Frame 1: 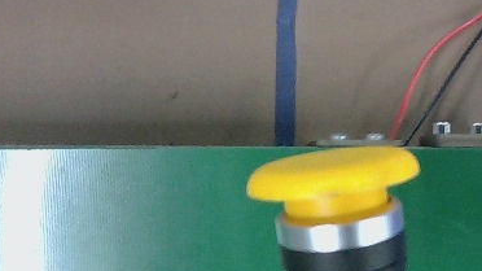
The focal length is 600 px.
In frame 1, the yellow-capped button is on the right.
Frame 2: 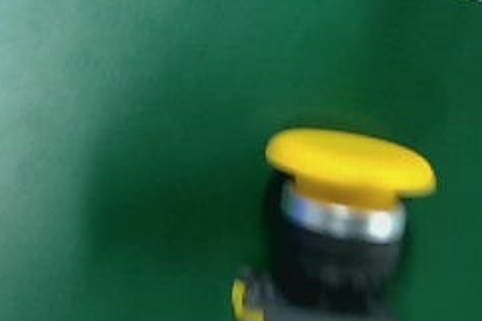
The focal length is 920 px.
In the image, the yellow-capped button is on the right.
